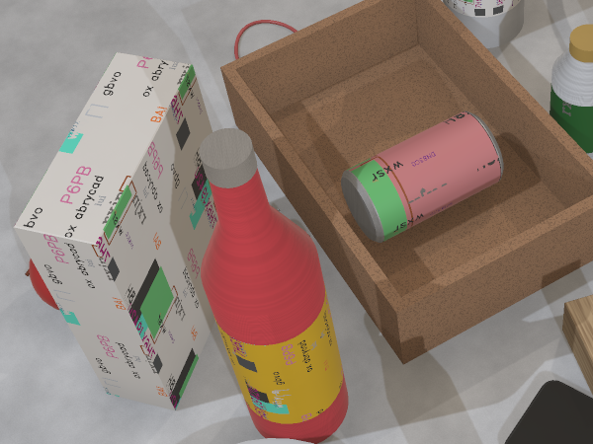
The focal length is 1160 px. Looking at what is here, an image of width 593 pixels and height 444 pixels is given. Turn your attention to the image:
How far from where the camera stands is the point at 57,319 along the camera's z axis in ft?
3.165

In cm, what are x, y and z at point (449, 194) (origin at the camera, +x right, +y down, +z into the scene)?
(12.3, -2.2, 93.3)

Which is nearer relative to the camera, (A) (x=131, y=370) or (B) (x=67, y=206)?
(B) (x=67, y=206)

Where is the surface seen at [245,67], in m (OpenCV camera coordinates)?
(-0.044, -0.134, 1.009)

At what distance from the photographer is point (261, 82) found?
103.1 centimetres

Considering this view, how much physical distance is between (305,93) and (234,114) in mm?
70

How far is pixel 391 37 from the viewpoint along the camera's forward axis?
1071 mm

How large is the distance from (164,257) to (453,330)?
0.765 ft

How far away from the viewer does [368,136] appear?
3.391 feet

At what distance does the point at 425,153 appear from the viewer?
927mm

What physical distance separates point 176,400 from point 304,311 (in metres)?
0.204

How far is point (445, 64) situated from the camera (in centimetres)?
105.6

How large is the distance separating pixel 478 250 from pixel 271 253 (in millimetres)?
296

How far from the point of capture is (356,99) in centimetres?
106.3

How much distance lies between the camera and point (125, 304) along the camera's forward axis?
2.546ft
